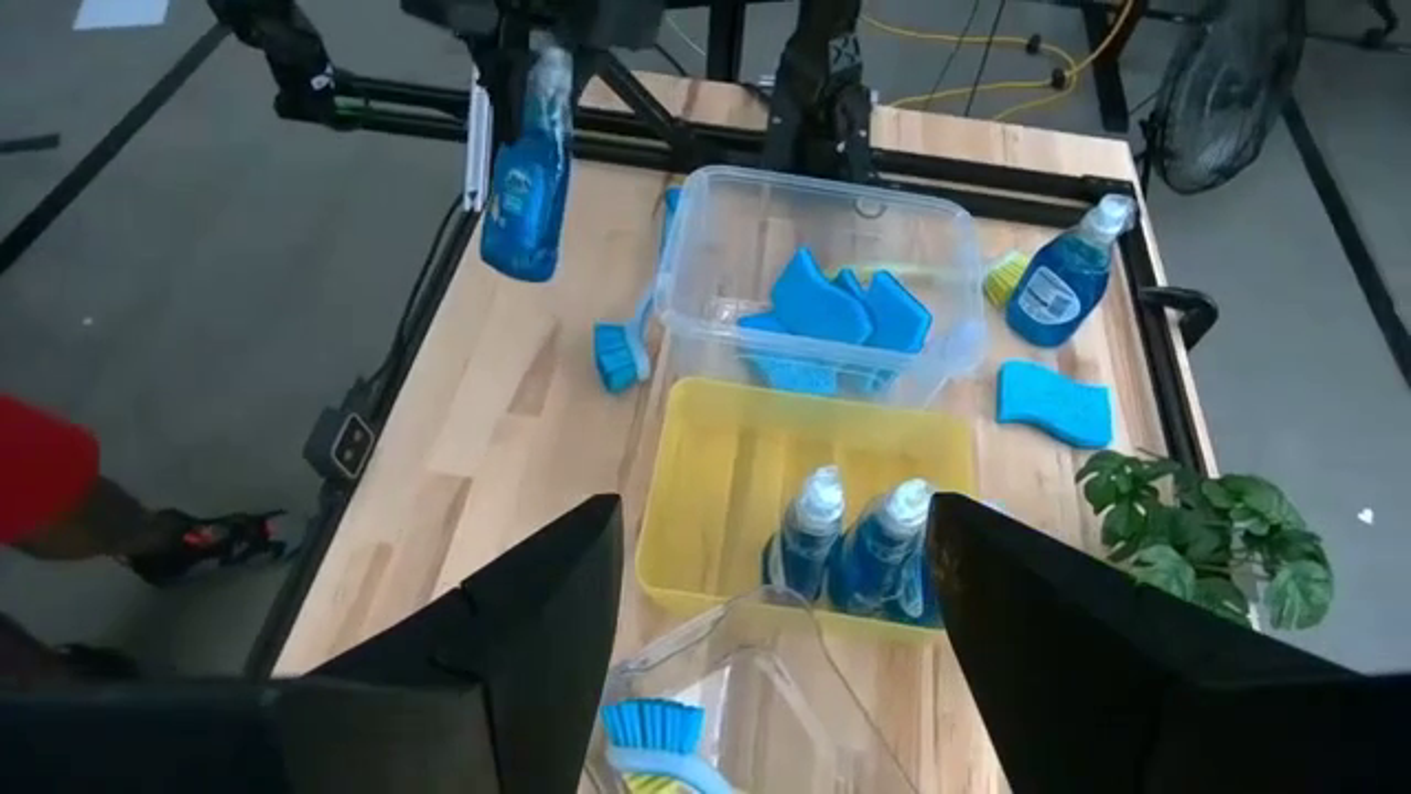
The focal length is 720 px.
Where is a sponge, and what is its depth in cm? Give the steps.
Position in the image: (1050, 404)
Edges: (998, 386), (1112, 423)
Apparent size = √((1112 - 998)² + (423 - 386)²) = 120 px
Physical size ≈ 10.8 cm
Distance from the camera = focal length × physical size / apparent size = 720 × 10.8 / 120 = 64.8 cm
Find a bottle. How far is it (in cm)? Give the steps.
Position in the image: (1061, 287)
Edges: (1026, 339), (1120, 197)
Apparent size = √((1120 - 1026)² + (339 - 197)²) = 170 px
Physical size ≈ 16.5 cm
Distance from the camera = focal length × physical size / apparent size = 720 × 16.5 / 170 = 69.9 cm
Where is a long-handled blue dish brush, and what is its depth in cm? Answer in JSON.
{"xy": [649, 726], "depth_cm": 45.5}
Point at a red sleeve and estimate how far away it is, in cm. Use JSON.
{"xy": [47, 444], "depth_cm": 93.3}
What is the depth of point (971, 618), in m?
0.09
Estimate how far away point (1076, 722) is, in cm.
7.0
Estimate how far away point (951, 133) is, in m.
0.92
